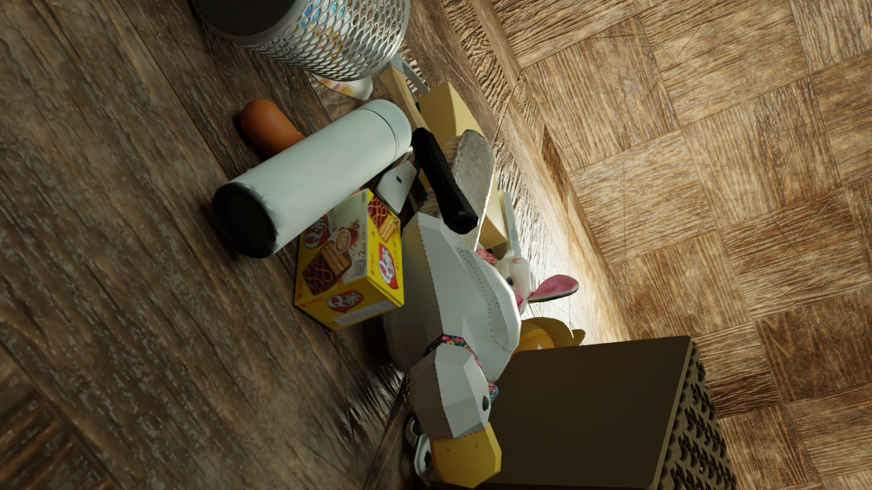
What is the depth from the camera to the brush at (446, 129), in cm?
105.6
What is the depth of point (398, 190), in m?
0.862
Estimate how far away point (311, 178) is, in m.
0.534
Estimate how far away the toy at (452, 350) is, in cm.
62.5
